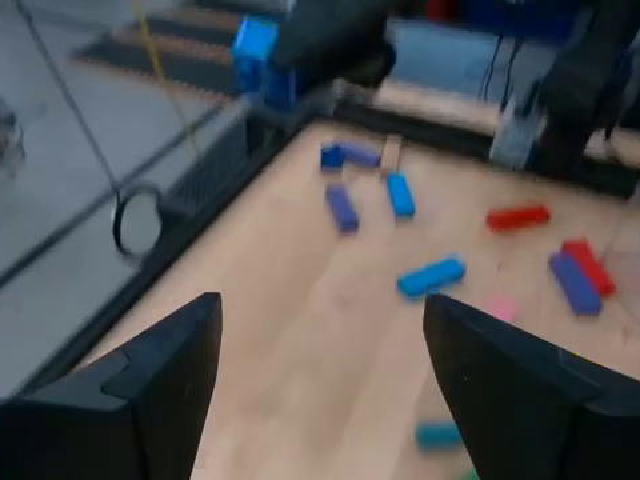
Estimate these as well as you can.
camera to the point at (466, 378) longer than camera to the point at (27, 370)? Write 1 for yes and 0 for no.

0

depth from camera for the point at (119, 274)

155 cm

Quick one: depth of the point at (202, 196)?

99 cm

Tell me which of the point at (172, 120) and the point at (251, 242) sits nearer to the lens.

the point at (251, 242)

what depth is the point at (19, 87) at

254 cm

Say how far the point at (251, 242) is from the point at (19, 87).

286 cm

